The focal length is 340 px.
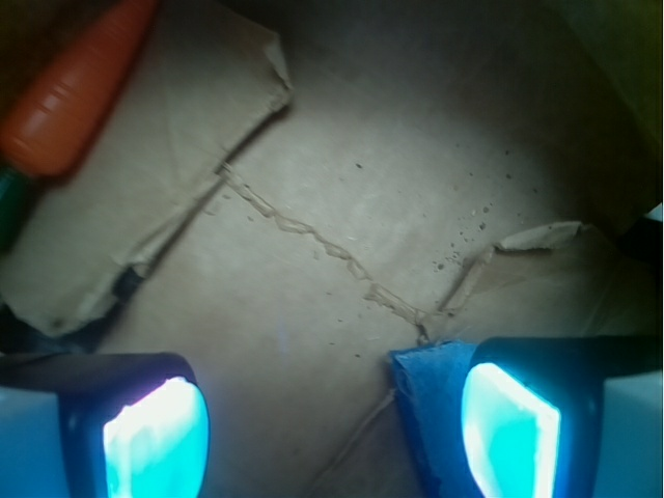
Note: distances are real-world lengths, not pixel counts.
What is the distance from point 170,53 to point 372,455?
18.0 cm

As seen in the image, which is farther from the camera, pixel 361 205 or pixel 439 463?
pixel 361 205

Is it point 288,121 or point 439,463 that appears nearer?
point 439,463

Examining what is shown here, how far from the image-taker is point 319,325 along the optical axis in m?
0.13

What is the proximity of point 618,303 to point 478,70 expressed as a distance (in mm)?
100

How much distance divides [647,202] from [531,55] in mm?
69

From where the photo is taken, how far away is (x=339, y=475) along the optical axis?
0.401 feet

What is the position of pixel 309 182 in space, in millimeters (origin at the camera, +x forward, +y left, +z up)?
(139, 3, 29)

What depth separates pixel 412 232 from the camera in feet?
0.45

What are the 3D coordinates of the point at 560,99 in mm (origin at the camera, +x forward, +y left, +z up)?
(111, -85, 54)

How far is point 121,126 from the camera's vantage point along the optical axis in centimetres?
14.0

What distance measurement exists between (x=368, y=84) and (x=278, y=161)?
4.8 cm

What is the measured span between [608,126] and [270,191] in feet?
0.40

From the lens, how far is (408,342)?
0.13 m

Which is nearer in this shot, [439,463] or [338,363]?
[439,463]

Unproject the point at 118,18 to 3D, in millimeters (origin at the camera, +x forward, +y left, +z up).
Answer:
(131, 82, 98)

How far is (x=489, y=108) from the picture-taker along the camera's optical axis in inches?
5.01

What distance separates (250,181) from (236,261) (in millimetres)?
33

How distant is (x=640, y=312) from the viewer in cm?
11.2

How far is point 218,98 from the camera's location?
0.449 ft

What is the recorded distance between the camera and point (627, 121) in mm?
96
